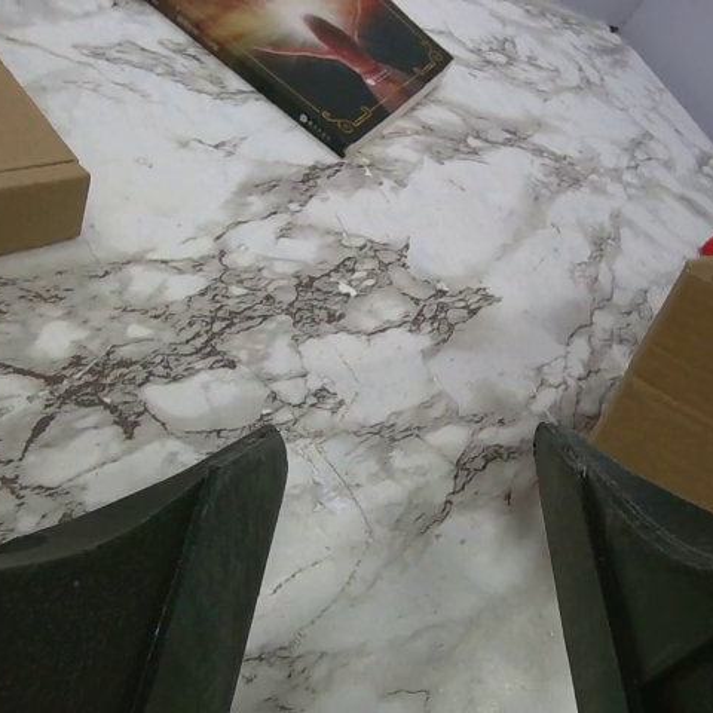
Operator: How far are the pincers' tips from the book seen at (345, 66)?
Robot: approx. 26.5 cm
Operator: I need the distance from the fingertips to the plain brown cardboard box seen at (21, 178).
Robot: approx. 13.4 cm
